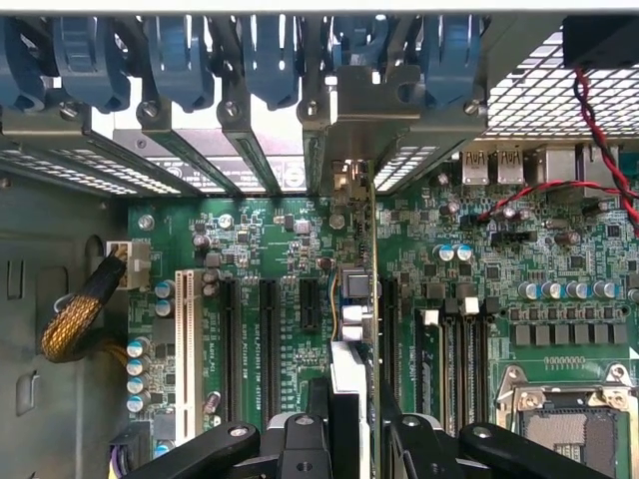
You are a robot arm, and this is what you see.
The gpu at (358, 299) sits 14.3 centimeters from the camera.
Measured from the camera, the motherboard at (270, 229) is 20.9 centimeters away.
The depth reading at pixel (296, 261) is 20.9 centimeters.
